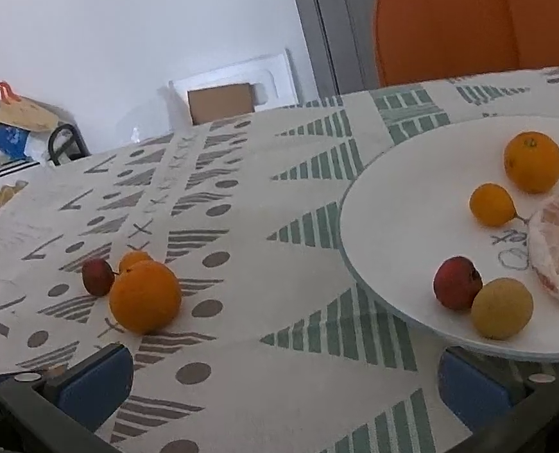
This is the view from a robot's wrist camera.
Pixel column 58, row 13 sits 158.5 cm from the camera.
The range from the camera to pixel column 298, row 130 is 44.5 cm.
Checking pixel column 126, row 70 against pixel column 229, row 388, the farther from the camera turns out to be pixel column 126, row 70.
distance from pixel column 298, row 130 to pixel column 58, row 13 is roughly 161.5 cm
